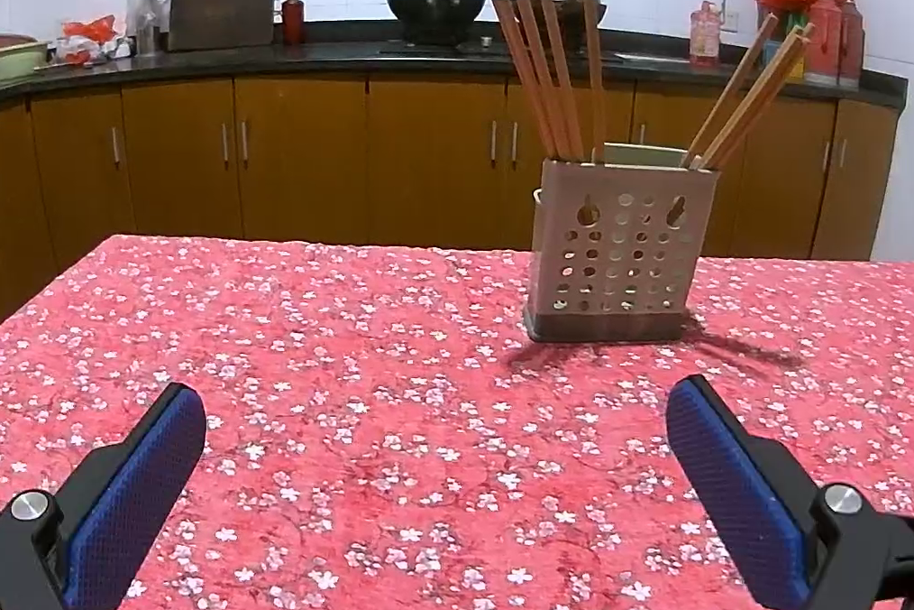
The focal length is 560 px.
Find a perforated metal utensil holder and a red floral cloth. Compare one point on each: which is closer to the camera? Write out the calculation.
Perforated metal utensil holder: pixel (620, 230), depth ≈ 38.8 cm
Red floral cloth: pixel (435, 556), depth ≈ 23.3 cm
Depths: 23.3 < 38.8
Closer: red floral cloth
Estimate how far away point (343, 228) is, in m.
1.621
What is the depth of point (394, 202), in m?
1.600
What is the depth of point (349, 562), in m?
0.226
